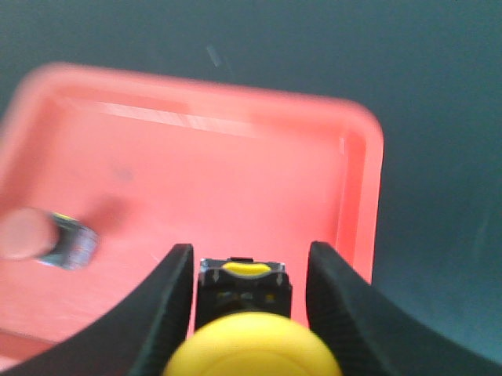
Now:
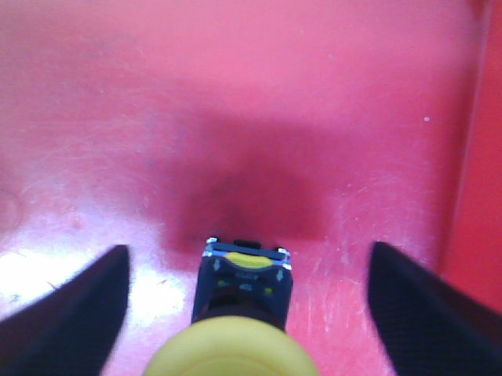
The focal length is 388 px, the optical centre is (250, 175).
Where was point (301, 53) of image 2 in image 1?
[273, 170]
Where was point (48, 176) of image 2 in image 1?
[160, 215]
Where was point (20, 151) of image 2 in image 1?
[150, 204]
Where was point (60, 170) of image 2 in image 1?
[166, 213]
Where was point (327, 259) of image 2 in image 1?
[282, 260]
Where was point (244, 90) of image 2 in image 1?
[248, 183]
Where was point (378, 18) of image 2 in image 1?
[305, 158]
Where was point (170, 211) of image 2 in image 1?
[211, 233]
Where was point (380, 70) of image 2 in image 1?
[306, 178]
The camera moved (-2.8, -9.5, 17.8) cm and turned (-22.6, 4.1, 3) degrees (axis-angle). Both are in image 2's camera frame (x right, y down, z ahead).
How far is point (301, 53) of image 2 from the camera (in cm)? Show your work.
Same point in image 1: (273, 170)
Lens distortion: small
With the camera's turn undone = (273, 170) rotated by (22.6, -4.1, -3) degrees = (241, 7)
Parallax in x = 241 - 301 = -60 px
Pixels from centre = 241 - 250 = -9 px
Depth = (focal length · move right - pixels from centre · move ahead) / parallax = (388 · (-2.8) - (-9) · 17.8) / (-60) = (-1086.4 - (-160.2)) / (-60) = -926.2 / (-60) = 15.4 cm
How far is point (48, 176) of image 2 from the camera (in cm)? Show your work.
Same point in image 1: (160, 215)
Lens distortion: small
With the camera's turn undone = (160, 215) rotated by (22.6, -4.1, -3) degrees = (124, 64)
Parallax in y = 64 - 176 = -112 px
Pixels from centre = 64 - 175 = -111 px
Depth = (focal length · move down - pixels from centre · move ahead) / parallax = (388 · (-9.5) - (-111) · 17.8) / (-112) = (-3686 - (-1975.8)) / (-112) = -1710.2 / (-112) = 15.3 cm
